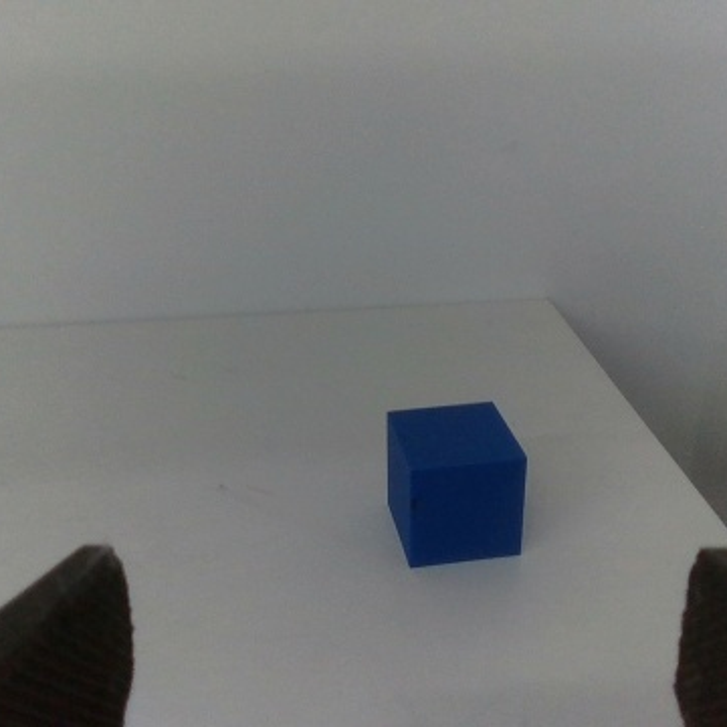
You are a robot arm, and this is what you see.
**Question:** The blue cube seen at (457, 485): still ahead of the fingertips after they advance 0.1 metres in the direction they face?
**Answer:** Yes.

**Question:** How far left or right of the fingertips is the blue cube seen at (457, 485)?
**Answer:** 0.032 metres right.

